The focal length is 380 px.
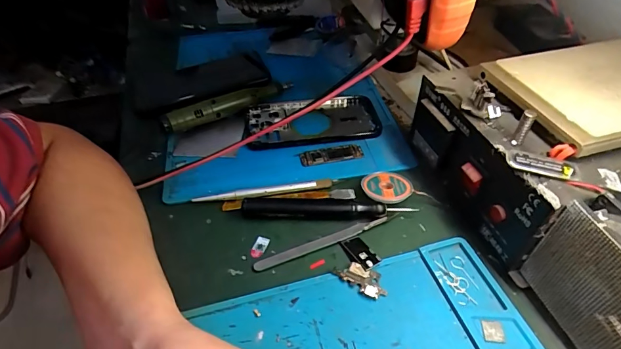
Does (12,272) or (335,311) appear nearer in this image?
(335,311)

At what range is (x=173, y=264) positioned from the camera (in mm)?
297

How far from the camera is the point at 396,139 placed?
0.399 metres

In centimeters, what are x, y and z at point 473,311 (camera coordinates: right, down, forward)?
(11.4, 9.6, 26.8)

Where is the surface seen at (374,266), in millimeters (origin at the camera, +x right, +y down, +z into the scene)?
(49, 70, 293)

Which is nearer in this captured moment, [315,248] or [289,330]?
[289,330]

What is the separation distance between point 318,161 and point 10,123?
0.825 feet

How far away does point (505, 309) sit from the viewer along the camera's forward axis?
268 millimetres

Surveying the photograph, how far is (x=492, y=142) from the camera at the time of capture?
27.3cm

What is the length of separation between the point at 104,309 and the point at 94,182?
10.4cm

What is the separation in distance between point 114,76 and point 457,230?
0.899 metres

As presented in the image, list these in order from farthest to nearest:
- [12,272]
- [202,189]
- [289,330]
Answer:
[12,272], [202,189], [289,330]

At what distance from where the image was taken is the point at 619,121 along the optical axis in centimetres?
25.8

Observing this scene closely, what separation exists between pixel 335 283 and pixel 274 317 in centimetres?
5.1

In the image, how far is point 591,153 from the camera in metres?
0.250

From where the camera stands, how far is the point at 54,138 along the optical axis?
0.308 meters

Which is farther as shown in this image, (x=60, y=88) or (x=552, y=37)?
(x=60, y=88)

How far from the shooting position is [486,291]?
28.0 centimetres

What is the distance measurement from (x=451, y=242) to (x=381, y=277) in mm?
67

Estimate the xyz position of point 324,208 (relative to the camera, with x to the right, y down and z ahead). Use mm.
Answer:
(12, 29, 328)

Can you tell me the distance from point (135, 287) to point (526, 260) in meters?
0.263

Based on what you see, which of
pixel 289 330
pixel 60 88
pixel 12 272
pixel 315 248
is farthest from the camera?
pixel 12 272

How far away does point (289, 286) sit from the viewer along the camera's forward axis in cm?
28.6
